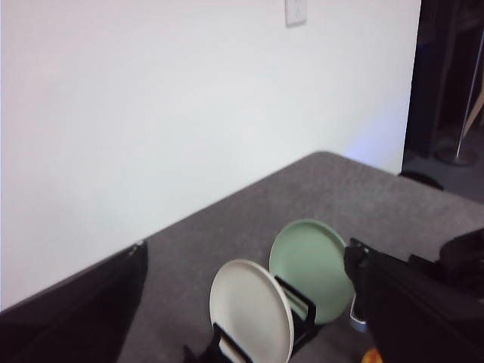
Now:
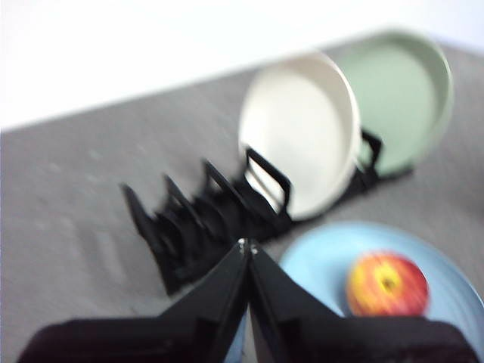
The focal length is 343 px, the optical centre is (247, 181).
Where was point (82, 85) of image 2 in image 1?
[69, 261]
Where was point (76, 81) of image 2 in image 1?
[64, 259]
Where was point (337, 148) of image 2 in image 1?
[282, 333]
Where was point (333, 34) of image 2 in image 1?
[271, 165]
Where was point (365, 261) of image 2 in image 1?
out of view
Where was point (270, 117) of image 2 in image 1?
[231, 296]
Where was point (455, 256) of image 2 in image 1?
out of view
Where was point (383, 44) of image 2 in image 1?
[304, 224]
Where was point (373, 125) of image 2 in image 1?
[308, 285]
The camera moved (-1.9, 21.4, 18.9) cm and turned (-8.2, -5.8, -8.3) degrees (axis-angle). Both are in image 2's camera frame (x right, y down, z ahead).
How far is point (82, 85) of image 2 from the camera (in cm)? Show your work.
Match in image 1: (69, 261)
Lens distortion: small
Without the rotation = (69, 261) rotated by (8.2, 5.8, 8.3) degrees = (108, 186)
Disparity in y = 186 - 85 = 101 px
Pixels from centre = 186 - 181 = 5 px
Depth = (focal length * move down - pixels from centre * move ahead) / disparity = (343 * 21.4 - 5 * 18.9) / 101 = (7340.2 - 94.5) / 101 = 7245.7 / 101 = 71.7 cm
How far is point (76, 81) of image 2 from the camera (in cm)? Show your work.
Match in image 1: (64, 259)
Lens distortion: small
Without the rotation = (64, 259) rotated by (8.2, 5.8, 8.3) degrees = (104, 183)
Disparity in y = 183 - 81 = 102 px
Pixels from centre = 183 - 181 = 2 px
Depth = (focal length * move down - pixels from centre * move ahead) / disparity = (343 * 21.4 - 2 * 18.9) / 102 = (7340.2 - 37.8) / 102 = 7302.4 / 102 = 71.6 cm
